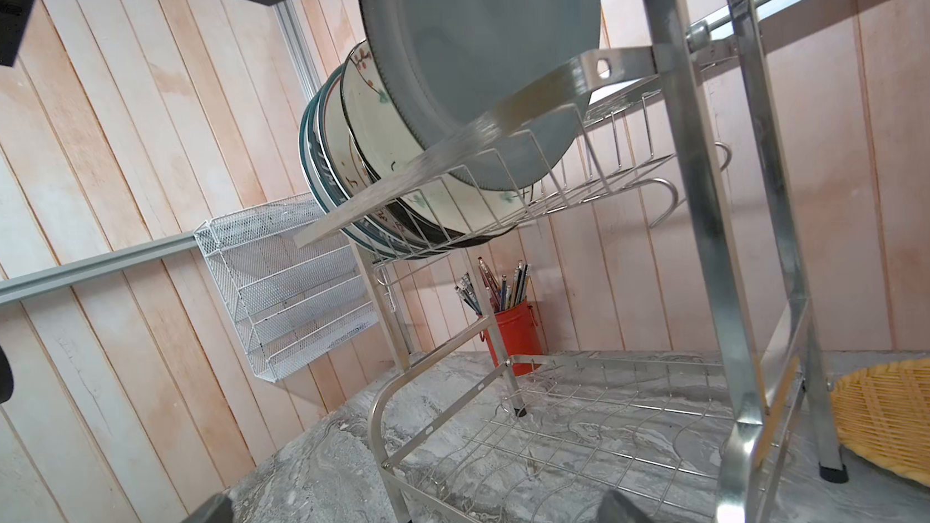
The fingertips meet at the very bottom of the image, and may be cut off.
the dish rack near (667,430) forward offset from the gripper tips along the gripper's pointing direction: 25 cm
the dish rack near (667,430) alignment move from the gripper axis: 29 cm to the right / 22 cm down
